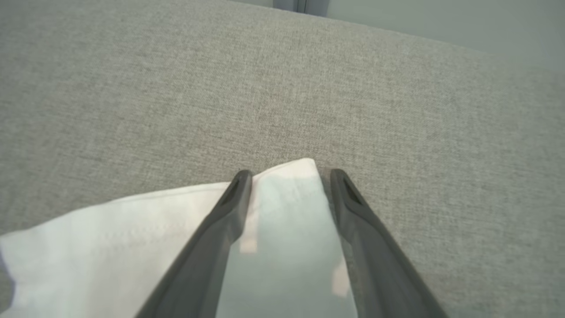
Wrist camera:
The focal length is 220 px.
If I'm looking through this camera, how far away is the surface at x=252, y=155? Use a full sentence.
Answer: The range from the camera to the surface at x=252, y=155 is 0.102m.
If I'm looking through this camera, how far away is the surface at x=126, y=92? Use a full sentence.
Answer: The range from the camera to the surface at x=126, y=92 is 0.107m.
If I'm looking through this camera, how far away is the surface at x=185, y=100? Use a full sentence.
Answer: The range from the camera to the surface at x=185, y=100 is 0.108m.
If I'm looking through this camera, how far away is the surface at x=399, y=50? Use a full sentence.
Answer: The range from the camera to the surface at x=399, y=50 is 0.141m.
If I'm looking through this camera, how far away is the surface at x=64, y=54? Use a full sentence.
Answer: The range from the camera to the surface at x=64, y=54 is 0.116m.
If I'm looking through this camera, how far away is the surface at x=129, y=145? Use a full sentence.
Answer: The range from the camera to the surface at x=129, y=145 is 0.098m.
